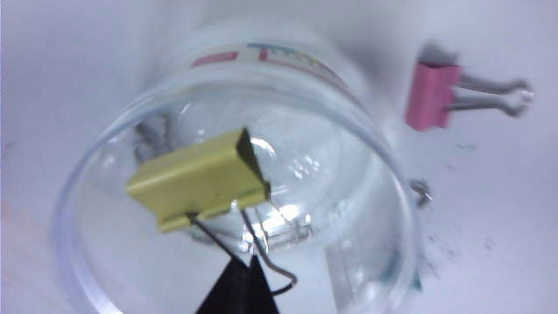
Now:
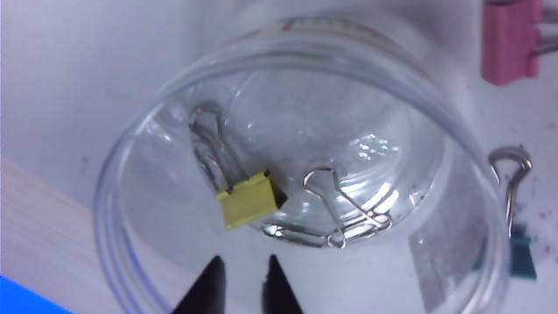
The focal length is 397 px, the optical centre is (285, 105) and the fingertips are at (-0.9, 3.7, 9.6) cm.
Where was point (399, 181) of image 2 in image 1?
[323, 199]
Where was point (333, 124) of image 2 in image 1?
[276, 146]
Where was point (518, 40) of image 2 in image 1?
[439, 97]
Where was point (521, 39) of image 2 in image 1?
[441, 96]
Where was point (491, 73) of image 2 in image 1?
[413, 119]
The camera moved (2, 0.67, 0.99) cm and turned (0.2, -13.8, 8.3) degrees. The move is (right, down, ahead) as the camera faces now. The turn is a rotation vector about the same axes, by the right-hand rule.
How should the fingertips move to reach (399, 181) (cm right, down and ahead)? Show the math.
Same point in image 1: (323, 199)
Lens distortion: small
Without the rotation = (323, 199) rotated by (-0.2, 13.8, -8.3) degrees = (438, 192)
Disparity in x = 438 - 399 = 39 px
Pixels from centre = 438 - 285 = 153 px
Depth = (focal length × move right - pixels from centre × move ahead) / disparity = (397 × 2 - 153 × 0.99) / 39 = (794 - 151.47) / 39 = 642.53 / 39 = 16.5 cm
Right of the camera = (x - centre x) × depth / focal length = (399 - 285) × 16.5 / 397 = 4.7 cm
Down from the camera = (y - centre y) × depth / focal length = (181 - 105) × 16.5 / 397 = 3.2 cm
Offset = (right, down, depth) - fingertips = (4.7, 3.2, 16.5) - (-0.9, 3.7, 9.6) = (5.6, -0.5, 6.9) cm
Would the fingertips close on that exact spot? no
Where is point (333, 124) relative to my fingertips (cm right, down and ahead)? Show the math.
Same point in image 1: (276, 146)
Lens distortion: small
Without the rotation = (276, 146) rotated by (-0.2, 13.8, -8.3) degrees = (379, 142)
Disparity in x = 379 - 333 = 46 px
Pixels from centre = 379 - 285 = 94 px
Depth = (focal length × move right - pixels from centre × move ahead) / disparity = (397 × 2 - 94 × 0.99) / 46 = (794 - 93.06) / 46 = 700.94 / 46 = 15.2 cm
Right of the camera = (x - centre x) × depth / focal length = (333 - 285) × 15.2 / 397 = 1.8 cm
Down from the camera = (y - centre y) × depth / focal length = (124 - 105) × 15.2 / 397 = 0.7 cm
Offset = (right, down, depth) - fingertips = (1.8, 0.7, 15.2) - (-0.9, 3.7, 9.6) = (2.7, -3.0, 5.6) cm
Would the fingertips close on that exact spot? no
